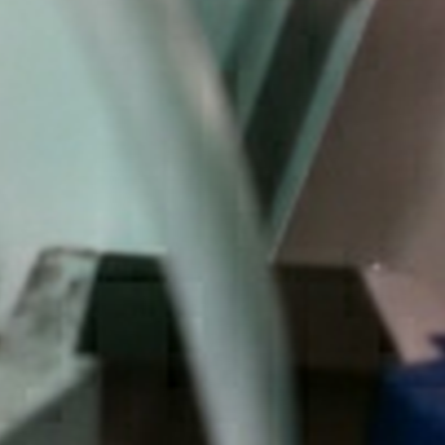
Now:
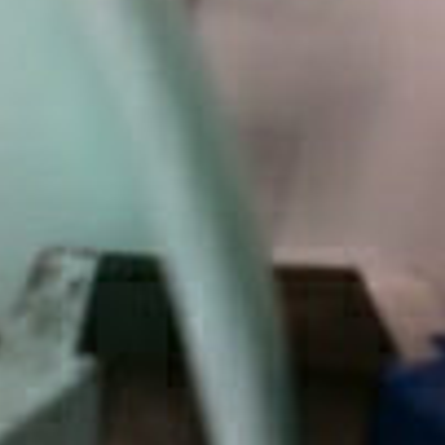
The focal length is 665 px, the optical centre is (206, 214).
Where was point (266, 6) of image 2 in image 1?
out of view
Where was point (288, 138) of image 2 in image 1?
out of view
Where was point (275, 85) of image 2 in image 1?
out of view
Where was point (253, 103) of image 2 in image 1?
out of view
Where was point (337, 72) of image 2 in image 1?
out of view
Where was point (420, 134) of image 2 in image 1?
out of view
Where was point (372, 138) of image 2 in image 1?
out of view
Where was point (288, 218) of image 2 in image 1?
out of view
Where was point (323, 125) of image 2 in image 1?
out of view
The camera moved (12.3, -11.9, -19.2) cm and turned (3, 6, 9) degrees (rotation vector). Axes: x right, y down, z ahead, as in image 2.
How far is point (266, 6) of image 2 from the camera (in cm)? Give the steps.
Same point in image 1: out of view, so can't triangulate
Estimated depth ≈ 30.2 cm
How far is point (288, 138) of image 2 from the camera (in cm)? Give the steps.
Same point in image 1: out of view, so can't triangulate
Estimated depth ≈ 31.0 cm
